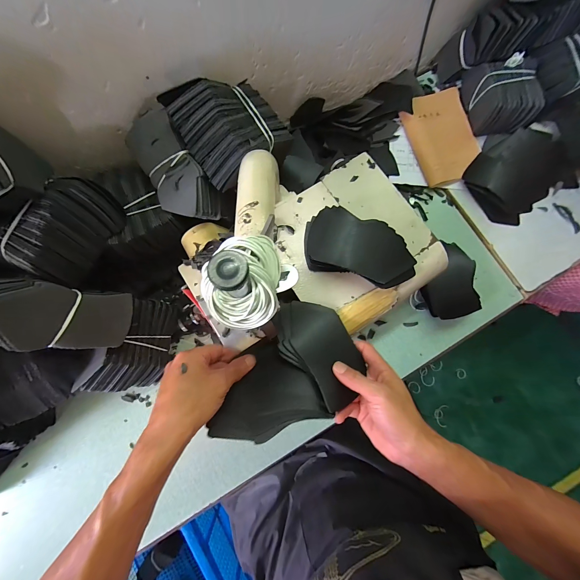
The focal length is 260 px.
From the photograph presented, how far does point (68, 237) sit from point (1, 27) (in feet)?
0.645

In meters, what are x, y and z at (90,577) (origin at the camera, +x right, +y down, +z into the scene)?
(-0.146, 0.211, 0.189)

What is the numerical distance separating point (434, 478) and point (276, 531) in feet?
0.910

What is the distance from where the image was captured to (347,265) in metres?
0.338

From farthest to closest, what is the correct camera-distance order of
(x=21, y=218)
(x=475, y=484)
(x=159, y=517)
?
(x=159, y=517) → (x=21, y=218) → (x=475, y=484)

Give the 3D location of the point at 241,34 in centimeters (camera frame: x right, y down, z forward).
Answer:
(-6.6, -34.7, 35.0)

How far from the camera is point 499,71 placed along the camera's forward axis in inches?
21.43

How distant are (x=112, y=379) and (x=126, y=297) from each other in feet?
0.417

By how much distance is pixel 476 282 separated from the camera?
525mm

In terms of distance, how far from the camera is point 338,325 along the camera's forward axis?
346mm

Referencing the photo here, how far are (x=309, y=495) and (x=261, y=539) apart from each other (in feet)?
0.327

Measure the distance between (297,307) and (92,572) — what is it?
0.290 m

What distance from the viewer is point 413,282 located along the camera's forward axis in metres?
0.372

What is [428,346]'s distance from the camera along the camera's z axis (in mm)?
497

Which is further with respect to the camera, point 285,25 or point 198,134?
point 285,25

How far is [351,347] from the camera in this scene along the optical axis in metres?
0.339

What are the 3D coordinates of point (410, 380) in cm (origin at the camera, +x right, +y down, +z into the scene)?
(59.3, 44.5, 126.5)

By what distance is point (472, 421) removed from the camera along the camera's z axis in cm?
128.0

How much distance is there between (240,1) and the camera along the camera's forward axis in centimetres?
31.9

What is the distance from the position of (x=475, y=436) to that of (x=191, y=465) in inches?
55.45

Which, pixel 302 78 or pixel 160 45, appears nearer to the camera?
pixel 160 45

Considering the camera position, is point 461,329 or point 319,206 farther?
point 461,329

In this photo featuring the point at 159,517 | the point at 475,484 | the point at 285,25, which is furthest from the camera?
the point at 159,517
